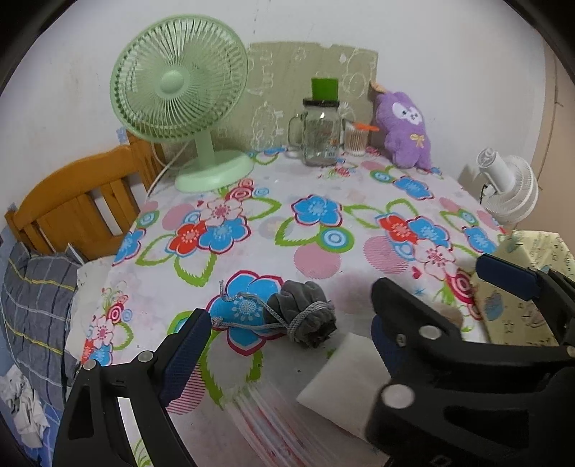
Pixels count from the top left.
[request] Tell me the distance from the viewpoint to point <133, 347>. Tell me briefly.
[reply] I'd estimate 17.1 centimeters.
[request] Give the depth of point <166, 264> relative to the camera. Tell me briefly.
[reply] 25.2 centimeters, roughly.
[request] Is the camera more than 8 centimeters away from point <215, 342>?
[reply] yes
